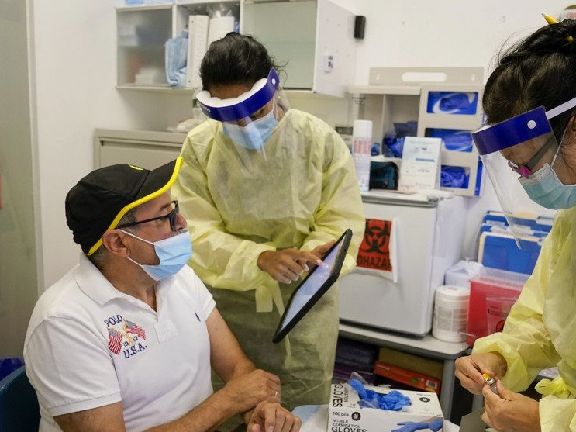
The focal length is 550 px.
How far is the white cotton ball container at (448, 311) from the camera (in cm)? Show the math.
Edges: (453, 286), (449, 342)
Physical size ≈ 24.6 cm
Size in pixels = √((453 - 449)² + (342 - 286)²) = 56 px
Distance = focal length × physical size / size in pixels = 550 × 24.6 / 56 = 241.6 cm
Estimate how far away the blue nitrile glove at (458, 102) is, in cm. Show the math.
Edges: (439, 103), (473, 104)
Physical size ≈ 15.5 cm
Size in pixels = √((473 - 439)² + (104 - 103)²) = 34 px
Distance = focal length × physical size / size in pixels = 550 × 15.5 / 34 = 250.7 cm
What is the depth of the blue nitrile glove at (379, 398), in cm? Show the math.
Edges: (348, 384), (411, 402)
Physical size ≈ 15.9 cm
Size in pixels = √((411 - 348)² + (402 - 384)²) = 66 px
Distance = focal length × physical size / size in pixels = 550 × 15.9 / 66 = 132.5 cm
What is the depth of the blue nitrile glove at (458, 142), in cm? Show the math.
Edges: (442, 141), (473, 141)
Physical size ≈ 13.8 cm
Size in pixels = 473 - 442 = 31 px
Distance = focal length × physical size / size in pixels = 550 × 13.8 / 31 = 244.8 cm
